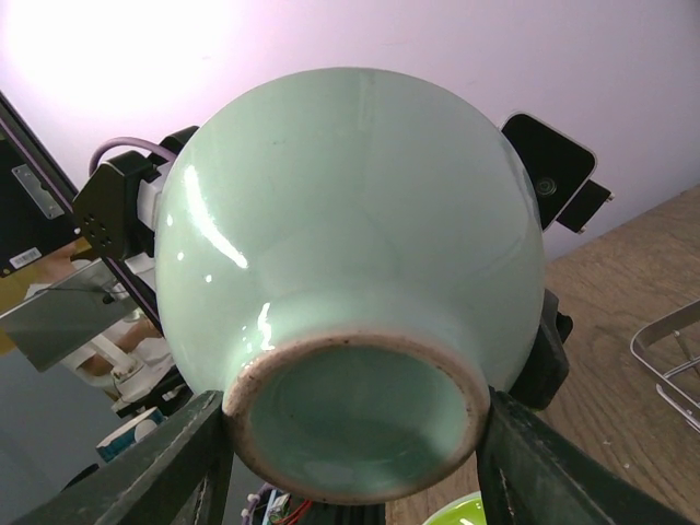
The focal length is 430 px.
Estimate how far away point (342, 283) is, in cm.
7.4
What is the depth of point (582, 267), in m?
0.604
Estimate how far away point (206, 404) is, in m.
0.082
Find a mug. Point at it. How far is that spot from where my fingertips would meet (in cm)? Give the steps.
Where the fingertips would meet: pixel (354, 416), depth ≈ 9.5 cm
Mug: pixel (351, 254), depth ≈ 7.5 cm
Forward = object depth - fingertip depth = 7.5 - 9.5 = -2.0 cm
Right of the fingertips ≈ -0.1 cm
Down from the fingertips ≈ -3.6 cm
Total distance = √(forward² + right² + down²) = √((-2.0)² + (-0.1)² + (-3.6)²) = 4.1 cm
